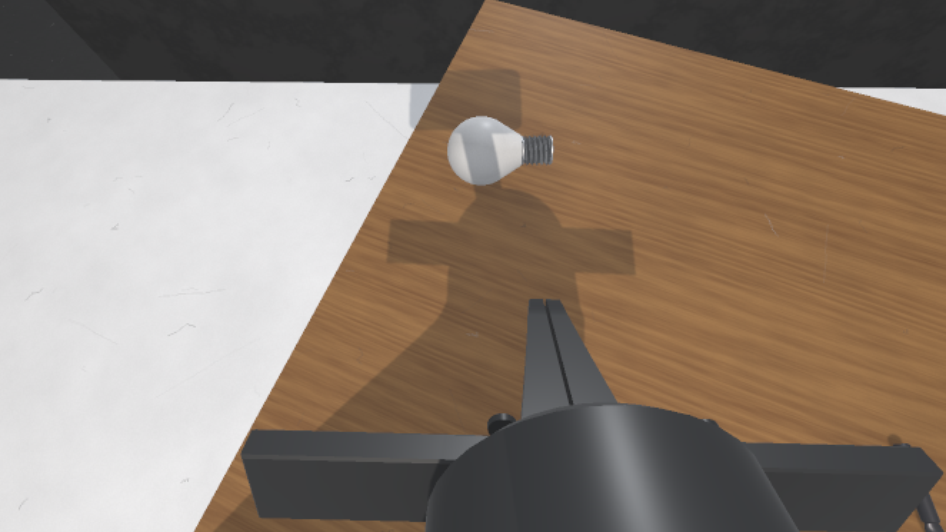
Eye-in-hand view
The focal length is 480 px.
Tell me how much farther the gripper must advance to line up with the bulb. No need to be exact. -> 5 inches
What's the distance between the gripper's fingertips and point (366, 97)? No need to be exact. -> 9 inches
Relative to where the hand is now, is point (225, 489) left or right? -> left
My fingers need to get to point (36, 508). Left or right, up or down, forward or back, by how much each? No need to be exact. -> left 8 inches, down 5 inches and forward 1 inch
What is the distance between the camera and point (225, 489)? No need to be exact. -> 8 inches
image from the wrist: is it up or down to get on point (225, 489) -> down
